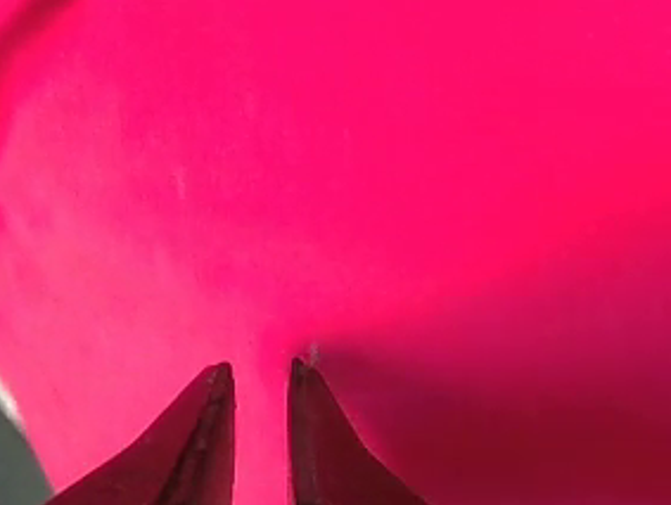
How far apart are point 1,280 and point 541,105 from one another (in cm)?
13.6

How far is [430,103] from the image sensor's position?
117 mm

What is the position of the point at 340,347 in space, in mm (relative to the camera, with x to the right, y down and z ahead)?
(1, 15, 150)

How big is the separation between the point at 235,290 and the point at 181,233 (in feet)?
0.043

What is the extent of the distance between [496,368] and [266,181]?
43 mm

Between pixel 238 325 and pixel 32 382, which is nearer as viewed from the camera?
pixel 238 325

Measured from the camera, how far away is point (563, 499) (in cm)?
14.3

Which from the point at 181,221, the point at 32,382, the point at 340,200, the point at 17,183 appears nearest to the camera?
the point at 340,200

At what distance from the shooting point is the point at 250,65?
0.129 m

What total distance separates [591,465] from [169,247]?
76 millimetres

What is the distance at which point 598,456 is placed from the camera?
0.440 feet

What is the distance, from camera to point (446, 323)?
134mm

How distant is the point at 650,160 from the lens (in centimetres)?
10.5

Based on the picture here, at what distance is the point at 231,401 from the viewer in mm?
150

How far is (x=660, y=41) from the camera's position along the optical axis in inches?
3.83

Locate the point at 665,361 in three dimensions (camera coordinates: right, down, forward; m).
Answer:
(0.041, 0.014, 0.119)

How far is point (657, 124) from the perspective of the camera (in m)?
0.102

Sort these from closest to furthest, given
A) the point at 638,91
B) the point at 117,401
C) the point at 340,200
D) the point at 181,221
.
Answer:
the point at 638,91 → the point at 340,200 → the point at 181,221 → the point at 117,401

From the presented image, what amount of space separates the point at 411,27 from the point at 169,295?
76mm

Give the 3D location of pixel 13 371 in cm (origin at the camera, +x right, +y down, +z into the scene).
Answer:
(-8.0, 2.9, 22.6)

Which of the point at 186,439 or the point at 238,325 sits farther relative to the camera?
the point at 238,325

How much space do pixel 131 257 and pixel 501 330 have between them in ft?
0.233

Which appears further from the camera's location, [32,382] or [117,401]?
[32,382]
